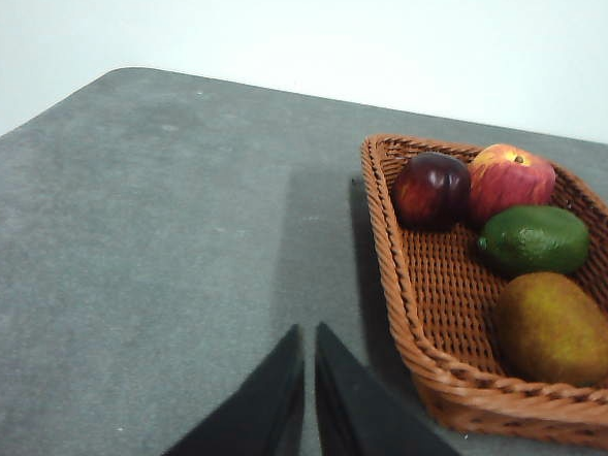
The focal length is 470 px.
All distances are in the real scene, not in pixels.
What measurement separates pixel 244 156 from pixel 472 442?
341 millimetres

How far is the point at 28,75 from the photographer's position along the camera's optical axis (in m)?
0.688

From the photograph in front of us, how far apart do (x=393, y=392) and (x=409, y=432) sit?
0.195 m

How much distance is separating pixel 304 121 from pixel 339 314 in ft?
1.189

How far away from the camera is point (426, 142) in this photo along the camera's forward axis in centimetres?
42.9

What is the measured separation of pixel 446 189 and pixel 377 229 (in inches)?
3.97

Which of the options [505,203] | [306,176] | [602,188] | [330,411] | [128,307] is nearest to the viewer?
[330,411]

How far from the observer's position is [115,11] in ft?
2.103

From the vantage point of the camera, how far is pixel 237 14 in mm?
643

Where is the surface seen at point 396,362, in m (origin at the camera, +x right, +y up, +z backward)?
(0.055, -0.079, -0.276)

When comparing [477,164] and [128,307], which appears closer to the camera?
[128,307]

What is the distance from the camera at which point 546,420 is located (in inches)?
7.69

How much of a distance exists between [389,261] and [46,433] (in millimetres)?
185

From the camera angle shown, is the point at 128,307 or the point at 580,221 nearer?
the point at 128,307

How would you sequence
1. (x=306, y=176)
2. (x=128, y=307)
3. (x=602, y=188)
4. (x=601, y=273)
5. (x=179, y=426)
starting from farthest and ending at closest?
(x=602, y=188) → (x=306, y=176) → (x=601, y=273) → (x=128, y=307) → (x=179, y=426)

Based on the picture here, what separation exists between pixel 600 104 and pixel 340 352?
0.771 meters

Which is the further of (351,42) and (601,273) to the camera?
(351,42)

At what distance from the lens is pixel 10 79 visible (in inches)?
27.22

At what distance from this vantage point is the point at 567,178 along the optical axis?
408 millimetres

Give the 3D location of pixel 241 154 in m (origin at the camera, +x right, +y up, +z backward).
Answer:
(-0.066, 0.077, -0.490)

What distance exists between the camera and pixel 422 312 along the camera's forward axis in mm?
305

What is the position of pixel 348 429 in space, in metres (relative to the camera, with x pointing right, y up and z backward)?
(0.007, -0.033, -0.077)

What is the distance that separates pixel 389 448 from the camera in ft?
0.233
